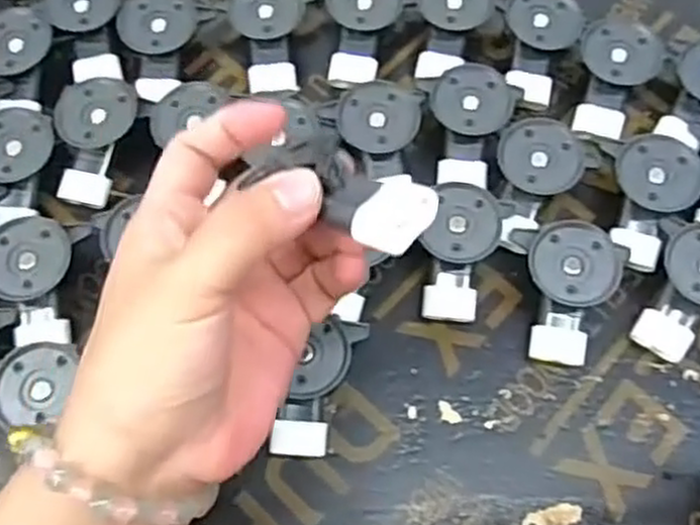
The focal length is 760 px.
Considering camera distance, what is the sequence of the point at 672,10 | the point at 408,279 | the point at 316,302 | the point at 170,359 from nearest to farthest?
1. the point at 170,359
2. the point at 316,302
3. the point at 408,279
4. the point at 672,10

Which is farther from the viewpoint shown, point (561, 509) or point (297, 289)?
point (561, 509)

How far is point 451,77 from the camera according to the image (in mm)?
412

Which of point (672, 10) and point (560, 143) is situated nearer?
point (560, 143)

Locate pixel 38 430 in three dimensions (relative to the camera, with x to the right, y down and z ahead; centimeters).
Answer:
(-10.4, 5.6, 25.1)

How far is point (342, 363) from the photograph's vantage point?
1.156 ft

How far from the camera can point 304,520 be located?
348mm

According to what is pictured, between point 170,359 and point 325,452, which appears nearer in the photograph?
point 170,359

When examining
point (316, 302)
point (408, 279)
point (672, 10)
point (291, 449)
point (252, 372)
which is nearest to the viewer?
point (252, 372)

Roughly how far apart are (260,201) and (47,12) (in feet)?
0.86

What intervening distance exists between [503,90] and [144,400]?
0.26 metres

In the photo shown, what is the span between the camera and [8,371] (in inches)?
13.59

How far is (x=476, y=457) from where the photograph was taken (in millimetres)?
360

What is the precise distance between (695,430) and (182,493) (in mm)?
247

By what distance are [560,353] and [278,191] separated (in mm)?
194

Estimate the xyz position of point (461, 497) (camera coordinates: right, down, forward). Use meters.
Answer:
(0.051, 0.109, 0.353)

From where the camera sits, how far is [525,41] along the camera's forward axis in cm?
42.7

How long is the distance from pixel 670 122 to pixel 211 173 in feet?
0.86

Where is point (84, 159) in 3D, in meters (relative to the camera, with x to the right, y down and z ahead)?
(-0.142, -0.055, 0.403)

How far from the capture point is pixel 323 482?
1.162 feet

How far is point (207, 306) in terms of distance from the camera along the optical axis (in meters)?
0.24

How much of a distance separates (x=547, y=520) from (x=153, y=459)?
197 millimetres

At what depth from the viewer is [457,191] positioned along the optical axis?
38.5 centimetres
